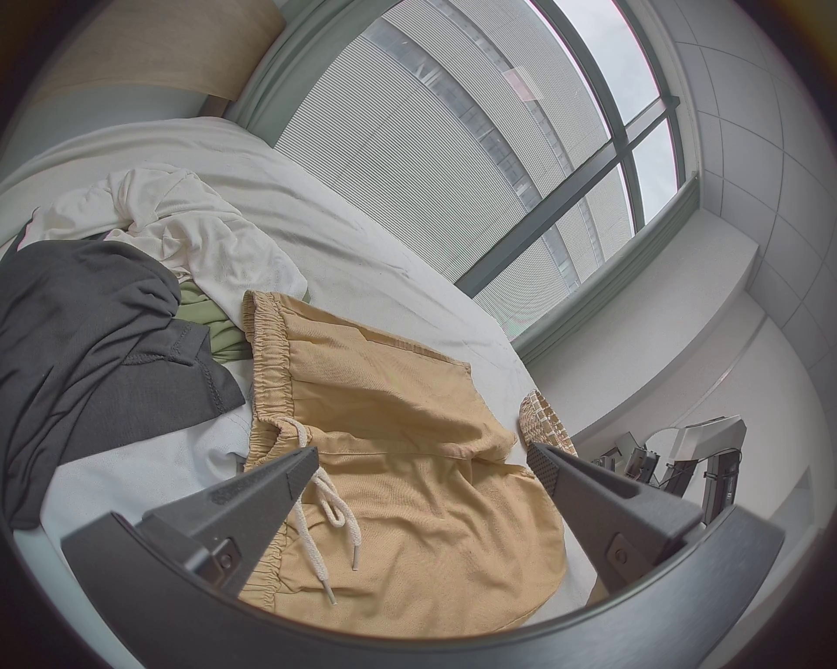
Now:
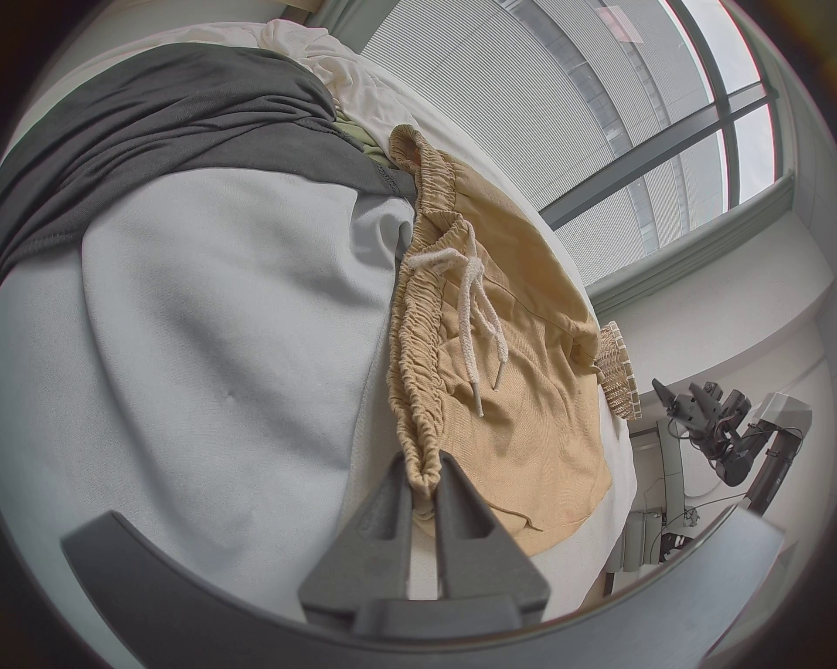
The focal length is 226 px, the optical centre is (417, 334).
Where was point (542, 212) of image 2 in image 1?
[463, 278]
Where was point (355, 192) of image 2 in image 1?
[181, 433]
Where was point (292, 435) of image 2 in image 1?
out of view
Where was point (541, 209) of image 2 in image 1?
[462, 275]
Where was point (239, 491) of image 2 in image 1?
out of view
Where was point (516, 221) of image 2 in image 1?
[363, 391]
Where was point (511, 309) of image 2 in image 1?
[384, 464]
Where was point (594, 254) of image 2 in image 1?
[514, 310]
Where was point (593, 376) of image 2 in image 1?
[512, 466]
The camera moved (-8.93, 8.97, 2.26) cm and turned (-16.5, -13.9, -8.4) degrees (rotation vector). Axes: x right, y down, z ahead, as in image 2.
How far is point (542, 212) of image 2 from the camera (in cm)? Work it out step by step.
Match in image 1: (463, 278)
Lens distortion: too large to triangulate
Depth by eye ≈ 119.3 cm
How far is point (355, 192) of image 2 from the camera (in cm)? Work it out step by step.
Match in image 1: (181, 433)
Lens distortion: too large to triangulate
Depth by eye ≈ 11.2 cm
